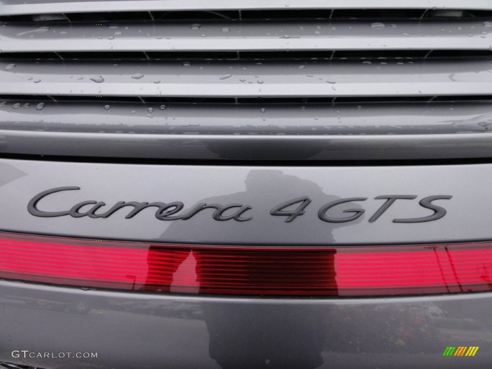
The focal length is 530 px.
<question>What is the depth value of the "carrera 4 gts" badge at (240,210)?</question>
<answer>483 mm.</answer>
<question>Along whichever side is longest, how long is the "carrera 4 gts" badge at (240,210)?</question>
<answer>382 mm.</answer>
